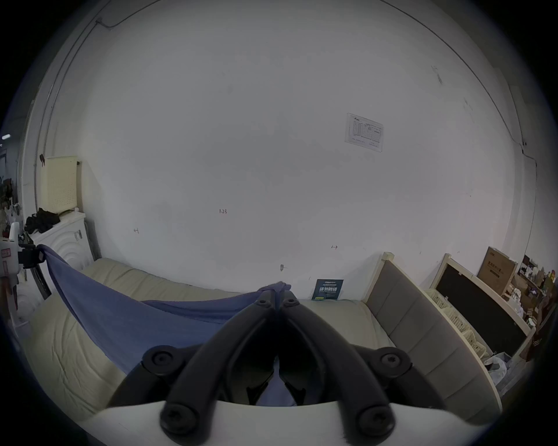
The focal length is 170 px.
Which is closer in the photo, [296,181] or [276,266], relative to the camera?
[296,181]

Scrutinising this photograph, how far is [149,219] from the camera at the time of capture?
80.0 centimetres

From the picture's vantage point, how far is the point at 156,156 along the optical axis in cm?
70.2

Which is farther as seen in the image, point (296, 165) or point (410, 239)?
point (410, 239)

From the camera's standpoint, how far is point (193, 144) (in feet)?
2.297

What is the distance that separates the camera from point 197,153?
2.343 feet

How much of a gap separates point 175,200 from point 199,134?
0.371m

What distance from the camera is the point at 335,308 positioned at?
2.770 ft

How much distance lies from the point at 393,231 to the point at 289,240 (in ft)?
2.100

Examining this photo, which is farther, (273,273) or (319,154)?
(273,273)

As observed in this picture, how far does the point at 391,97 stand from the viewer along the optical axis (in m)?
0.618

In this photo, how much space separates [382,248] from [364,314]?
40.7 cm

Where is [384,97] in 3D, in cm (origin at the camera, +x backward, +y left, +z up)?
(-62.4, -59.4, 71.1)

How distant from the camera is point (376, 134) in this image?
27.42 inches

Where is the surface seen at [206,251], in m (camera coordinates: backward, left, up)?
(-0.857, 0.407, -0.158)

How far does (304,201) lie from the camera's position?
0.797m

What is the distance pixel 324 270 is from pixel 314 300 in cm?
22.0

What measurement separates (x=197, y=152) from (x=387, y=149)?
0.999m

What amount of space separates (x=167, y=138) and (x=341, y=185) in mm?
955

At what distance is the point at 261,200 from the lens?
0.790 m

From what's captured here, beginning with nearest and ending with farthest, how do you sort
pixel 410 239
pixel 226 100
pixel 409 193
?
1. pixel 226 100
2. pixel 409 193
3. pixel 410 239

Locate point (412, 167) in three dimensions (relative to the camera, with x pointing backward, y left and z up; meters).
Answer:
(-0.737, -0.789, 0.332)

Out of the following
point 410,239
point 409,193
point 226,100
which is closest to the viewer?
point 226,100
